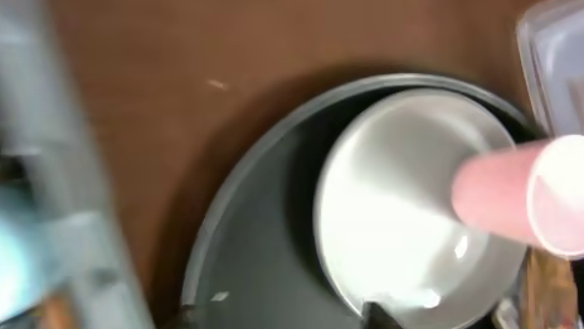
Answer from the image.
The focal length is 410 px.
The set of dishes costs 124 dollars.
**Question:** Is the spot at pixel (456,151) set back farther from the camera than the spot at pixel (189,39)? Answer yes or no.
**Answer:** yes

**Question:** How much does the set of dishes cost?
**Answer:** 124 dollars

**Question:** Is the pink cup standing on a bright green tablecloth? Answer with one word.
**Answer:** No

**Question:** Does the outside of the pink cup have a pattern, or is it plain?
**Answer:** The outside of the pink cup looks plain, with no pattern.

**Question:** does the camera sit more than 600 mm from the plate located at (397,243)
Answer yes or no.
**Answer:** no

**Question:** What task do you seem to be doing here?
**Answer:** I seem to be handling or sorting dishes, with a pink cup and a white bowl-like dish gathered in a large dark round container.

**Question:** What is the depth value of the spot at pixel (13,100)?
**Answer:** ~171 mm

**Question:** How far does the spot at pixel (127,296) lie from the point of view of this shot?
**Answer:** ~225 mm

